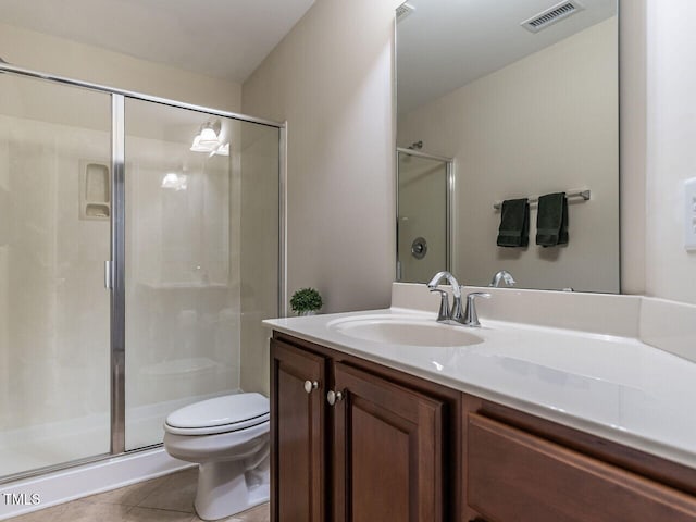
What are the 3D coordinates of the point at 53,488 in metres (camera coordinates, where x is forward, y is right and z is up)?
(1.70, -1.31, -1.01)

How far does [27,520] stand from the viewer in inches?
62.1

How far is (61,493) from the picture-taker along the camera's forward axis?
5.61 feet

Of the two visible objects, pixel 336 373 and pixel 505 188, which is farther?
pixel 505 188

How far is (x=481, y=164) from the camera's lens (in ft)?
4.07

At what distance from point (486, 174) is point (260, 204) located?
164 cm

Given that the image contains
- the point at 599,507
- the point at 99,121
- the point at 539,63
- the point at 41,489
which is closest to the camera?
the point at 599,507

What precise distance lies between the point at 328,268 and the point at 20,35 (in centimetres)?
225

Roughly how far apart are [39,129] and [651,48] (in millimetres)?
2767

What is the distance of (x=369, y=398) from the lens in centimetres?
79

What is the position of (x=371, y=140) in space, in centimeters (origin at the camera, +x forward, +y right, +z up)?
(161, 10, 51)

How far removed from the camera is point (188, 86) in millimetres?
2736

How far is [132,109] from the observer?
2.08 meters

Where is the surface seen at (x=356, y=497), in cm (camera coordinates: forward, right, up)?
(82, 2, -51)

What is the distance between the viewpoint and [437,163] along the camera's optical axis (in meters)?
1.39

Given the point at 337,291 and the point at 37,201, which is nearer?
the point at 337,291

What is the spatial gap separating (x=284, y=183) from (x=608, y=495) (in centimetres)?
218

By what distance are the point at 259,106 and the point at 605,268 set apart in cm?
239

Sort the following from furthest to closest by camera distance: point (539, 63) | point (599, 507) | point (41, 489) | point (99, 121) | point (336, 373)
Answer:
point (99, 121)
point (41, 489)
point (539, 63)
point (336, 373)
point (599, 507)

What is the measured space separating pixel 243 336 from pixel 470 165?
1.93m

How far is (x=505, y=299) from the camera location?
1.12 m

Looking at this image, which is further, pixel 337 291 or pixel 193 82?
pixel 193 82

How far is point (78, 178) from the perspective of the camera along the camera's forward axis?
2230 mm
